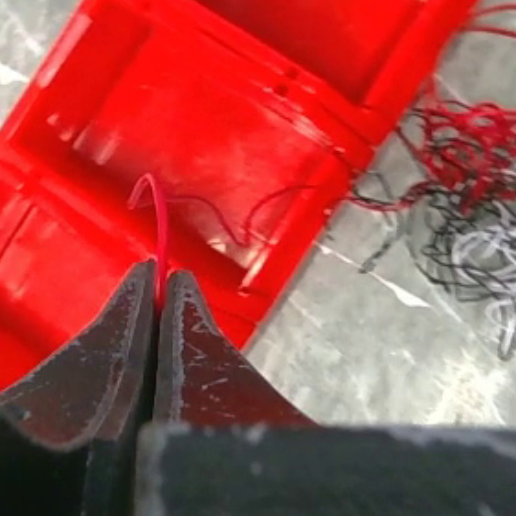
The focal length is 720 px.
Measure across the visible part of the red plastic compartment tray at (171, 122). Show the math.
Physical span ≈ 18.1 cm
Edges: (53, 46), (326, 222)
Span in the image = √((326 − 53)² + (222 − 46)²) = 325 px
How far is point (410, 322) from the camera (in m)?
0.43
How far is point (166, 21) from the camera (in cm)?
38.8
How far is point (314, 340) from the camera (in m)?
0.44
